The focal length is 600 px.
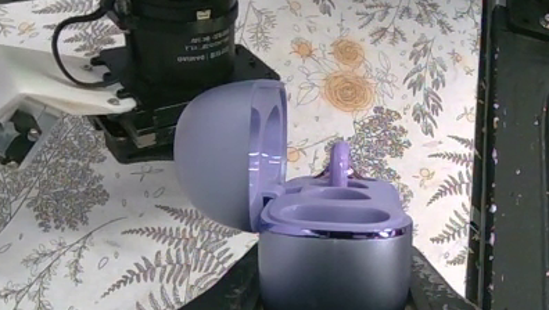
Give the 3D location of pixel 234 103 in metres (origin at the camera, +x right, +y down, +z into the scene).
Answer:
(-0.006, -0.009, 0.103)

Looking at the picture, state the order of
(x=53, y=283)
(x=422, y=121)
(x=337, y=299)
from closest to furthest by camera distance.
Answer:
(x=337, y=299)
(x=53, y=283)
(x=422, y=121)

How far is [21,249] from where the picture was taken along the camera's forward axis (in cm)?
38.6

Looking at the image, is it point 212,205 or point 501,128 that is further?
point 501,128

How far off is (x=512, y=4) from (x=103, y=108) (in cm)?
40.9

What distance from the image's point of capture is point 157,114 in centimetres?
30.5

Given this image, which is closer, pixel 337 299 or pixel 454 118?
pixel 337 299

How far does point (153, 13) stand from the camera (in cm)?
29.7

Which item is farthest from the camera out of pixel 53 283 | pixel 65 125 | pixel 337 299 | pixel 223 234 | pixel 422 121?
pixel 422 121

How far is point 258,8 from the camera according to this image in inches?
20.36

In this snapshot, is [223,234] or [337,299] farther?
[223,234]

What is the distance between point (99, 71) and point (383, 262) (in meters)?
0.26

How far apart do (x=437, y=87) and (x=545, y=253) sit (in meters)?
0.16

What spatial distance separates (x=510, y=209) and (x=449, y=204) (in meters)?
0.05

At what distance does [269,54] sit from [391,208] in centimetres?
39.4

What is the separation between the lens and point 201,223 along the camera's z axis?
407 mm

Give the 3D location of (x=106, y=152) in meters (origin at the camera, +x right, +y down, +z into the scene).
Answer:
(-0.114, -0.001, 0.428)

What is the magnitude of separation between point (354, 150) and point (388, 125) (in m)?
0.04

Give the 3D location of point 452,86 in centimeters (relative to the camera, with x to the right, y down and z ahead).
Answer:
(15.2, -5.8, 49.5)

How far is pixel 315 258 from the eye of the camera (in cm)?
9.5

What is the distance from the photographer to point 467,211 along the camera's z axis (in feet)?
1.42

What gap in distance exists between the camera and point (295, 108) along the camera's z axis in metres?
0.47

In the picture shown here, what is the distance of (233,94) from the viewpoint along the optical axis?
4.15 inches
